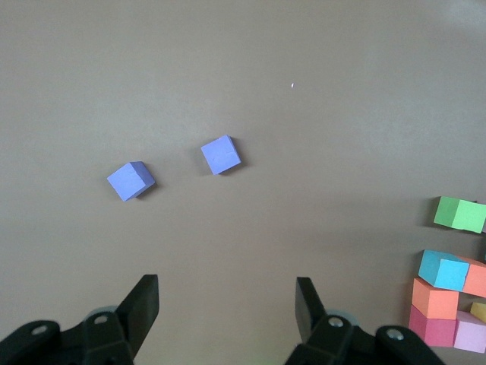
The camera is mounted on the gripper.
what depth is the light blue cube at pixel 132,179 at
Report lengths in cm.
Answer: About 59.8 centimetres
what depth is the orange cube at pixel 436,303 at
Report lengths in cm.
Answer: About 60.6 centimetres
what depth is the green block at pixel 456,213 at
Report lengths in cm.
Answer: About 58.1 centimetres
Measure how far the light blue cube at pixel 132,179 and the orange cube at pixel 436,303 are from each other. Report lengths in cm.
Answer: About 67.8 centimetres
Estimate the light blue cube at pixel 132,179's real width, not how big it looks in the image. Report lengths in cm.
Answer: About 7.7 centimetres
